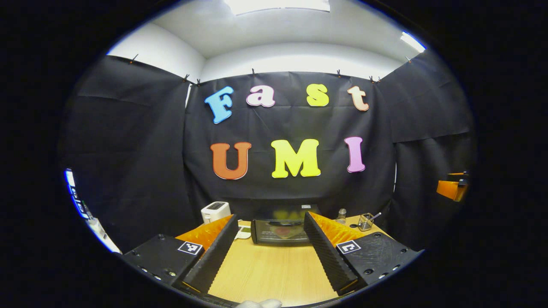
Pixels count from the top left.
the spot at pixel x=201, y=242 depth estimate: 8 cm
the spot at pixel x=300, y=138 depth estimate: 90 cm
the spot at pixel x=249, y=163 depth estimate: 91 cm
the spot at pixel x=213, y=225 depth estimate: 11 cm
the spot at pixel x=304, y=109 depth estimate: 91 cm
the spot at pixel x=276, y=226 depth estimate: 53 cm
